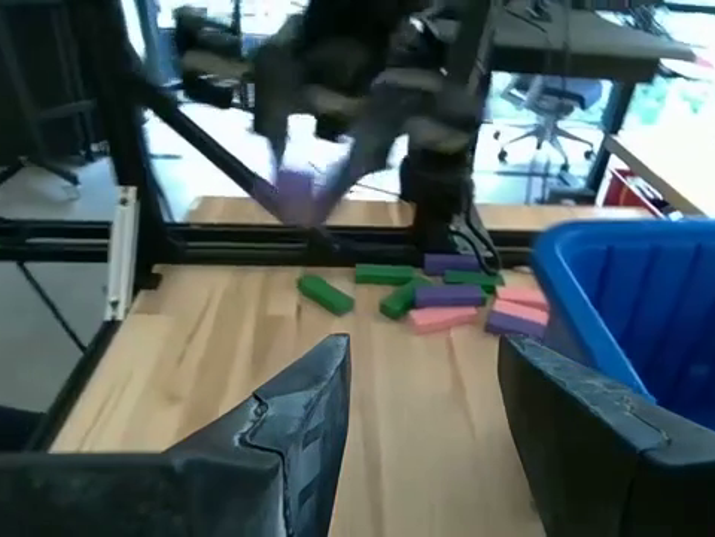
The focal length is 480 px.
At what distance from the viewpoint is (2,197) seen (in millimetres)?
2274

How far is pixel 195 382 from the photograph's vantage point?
47.0cm

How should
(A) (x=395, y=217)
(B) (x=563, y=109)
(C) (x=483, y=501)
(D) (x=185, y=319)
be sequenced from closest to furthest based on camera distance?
(C) (x=483, y=501) → (D) (x=185, y=319) → (A) (x=395, y=217) → (B) (x=563, y=109)

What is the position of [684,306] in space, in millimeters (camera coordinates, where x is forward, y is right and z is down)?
(356, 253, 29)

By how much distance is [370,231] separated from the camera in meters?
0.665

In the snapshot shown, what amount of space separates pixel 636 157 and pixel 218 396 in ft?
2.913

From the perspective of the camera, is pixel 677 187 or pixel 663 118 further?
pixel 663 118

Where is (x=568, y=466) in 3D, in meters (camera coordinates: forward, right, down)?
(0.073, 0.033, 0.031)

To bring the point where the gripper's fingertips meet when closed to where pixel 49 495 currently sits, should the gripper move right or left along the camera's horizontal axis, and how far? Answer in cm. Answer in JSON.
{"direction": "left", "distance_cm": 3.9}

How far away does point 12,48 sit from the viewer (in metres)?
2.169

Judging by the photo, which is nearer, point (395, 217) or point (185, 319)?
point (185, 319)

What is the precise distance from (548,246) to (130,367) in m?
0.406

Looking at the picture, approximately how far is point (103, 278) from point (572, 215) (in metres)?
0.680

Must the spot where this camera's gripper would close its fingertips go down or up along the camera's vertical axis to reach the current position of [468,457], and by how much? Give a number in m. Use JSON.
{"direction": "down", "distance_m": 0.143}

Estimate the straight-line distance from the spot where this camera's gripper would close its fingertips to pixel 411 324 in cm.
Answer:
43.4

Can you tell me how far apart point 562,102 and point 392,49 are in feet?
9.216

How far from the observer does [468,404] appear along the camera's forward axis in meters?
0.451

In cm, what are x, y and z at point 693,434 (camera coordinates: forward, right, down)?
(5.9, 4.3, 2.1)

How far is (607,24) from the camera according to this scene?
0.953 metres

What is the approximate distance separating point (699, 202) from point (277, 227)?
674mm

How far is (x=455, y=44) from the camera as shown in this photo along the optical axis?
548 mm

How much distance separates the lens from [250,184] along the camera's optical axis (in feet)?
1.847

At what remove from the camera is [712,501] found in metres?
0.044

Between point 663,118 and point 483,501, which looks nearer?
point 483,501

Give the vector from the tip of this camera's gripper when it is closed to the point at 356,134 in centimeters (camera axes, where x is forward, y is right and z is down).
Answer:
(15.9, -1.6, -9.3)

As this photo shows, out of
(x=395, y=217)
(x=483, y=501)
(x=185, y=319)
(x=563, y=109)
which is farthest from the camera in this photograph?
(x=563, y=109)

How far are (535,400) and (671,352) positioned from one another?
381 millimetres
